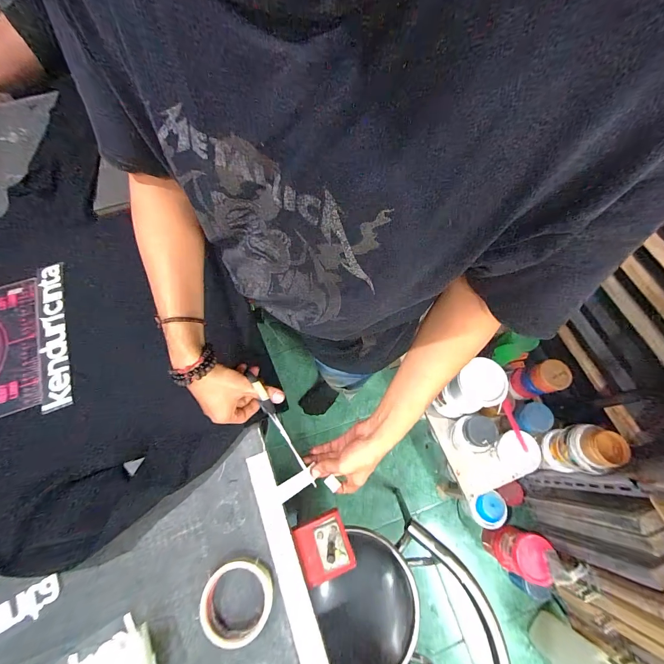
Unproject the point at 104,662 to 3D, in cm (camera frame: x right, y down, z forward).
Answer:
(-29.6, 43.1, 40.6)

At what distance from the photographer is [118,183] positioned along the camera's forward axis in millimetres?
747

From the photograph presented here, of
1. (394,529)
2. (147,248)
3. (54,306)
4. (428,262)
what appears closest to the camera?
(428,262)

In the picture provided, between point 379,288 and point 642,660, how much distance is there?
124.6 centimetres

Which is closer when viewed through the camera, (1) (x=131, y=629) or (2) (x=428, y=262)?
(2) (x=428, y=262)

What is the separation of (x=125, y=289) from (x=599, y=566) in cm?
139.4

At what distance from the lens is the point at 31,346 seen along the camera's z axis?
0.549 meters

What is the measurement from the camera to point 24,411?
50.9 cm

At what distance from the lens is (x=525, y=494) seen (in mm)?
1158

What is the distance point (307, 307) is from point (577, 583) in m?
1.147

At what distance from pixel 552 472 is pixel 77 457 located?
129.8 centimetres

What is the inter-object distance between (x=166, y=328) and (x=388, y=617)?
86.9cm

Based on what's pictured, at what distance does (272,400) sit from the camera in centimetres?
44.5

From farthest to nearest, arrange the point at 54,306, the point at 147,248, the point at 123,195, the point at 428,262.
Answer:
the point at 123,195 → the point at 54,306 → the point at 147,248 → the point at 428,262

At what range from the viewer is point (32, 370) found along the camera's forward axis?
539 mm

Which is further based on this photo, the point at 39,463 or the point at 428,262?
the point at 39,463

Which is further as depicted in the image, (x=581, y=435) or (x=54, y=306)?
(x=581, y=435)

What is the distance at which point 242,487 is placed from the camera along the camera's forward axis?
485 millimetres

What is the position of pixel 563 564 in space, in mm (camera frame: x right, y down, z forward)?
(683, 684, 919)

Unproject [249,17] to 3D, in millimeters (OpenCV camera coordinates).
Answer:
(-40, -152, 150)

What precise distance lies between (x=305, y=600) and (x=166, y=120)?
572 millimetres

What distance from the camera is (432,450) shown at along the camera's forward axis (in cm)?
132.2

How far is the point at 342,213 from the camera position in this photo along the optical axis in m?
0.207
